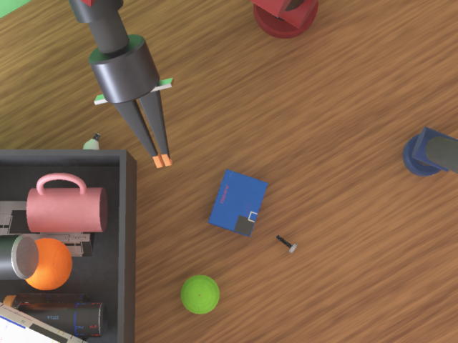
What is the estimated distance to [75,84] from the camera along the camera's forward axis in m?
1.573

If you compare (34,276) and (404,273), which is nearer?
(34,276)

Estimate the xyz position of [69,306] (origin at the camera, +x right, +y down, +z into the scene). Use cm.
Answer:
(-24.0, 20.4, 141.3)

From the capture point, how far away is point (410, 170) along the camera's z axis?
5.080ft

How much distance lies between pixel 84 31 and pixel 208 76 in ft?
0.736

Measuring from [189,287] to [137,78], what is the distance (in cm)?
42.7

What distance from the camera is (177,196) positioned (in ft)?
5.106

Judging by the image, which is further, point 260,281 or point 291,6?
point 260,281

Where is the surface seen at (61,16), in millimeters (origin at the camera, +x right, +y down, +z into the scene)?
(-282, -263, 1584)

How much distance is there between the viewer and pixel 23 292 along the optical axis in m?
1.538

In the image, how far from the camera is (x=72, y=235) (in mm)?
1472

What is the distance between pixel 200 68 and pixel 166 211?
24.6cm

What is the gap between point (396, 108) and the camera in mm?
1572

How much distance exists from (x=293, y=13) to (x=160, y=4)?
0.252 metres

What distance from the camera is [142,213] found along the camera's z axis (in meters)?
1.554

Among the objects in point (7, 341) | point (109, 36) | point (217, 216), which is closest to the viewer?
point (109, 36)

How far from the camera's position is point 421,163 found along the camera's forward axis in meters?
1.525
